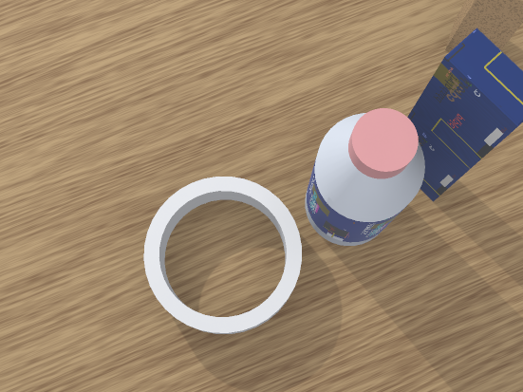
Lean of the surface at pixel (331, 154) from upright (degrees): 29°
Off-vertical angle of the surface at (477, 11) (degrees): 0°
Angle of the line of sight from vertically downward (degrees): 13°
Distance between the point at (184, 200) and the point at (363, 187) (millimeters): 128 millimeters
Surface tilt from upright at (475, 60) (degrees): 90°
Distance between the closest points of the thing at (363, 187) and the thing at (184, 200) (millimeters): 11 millimeters
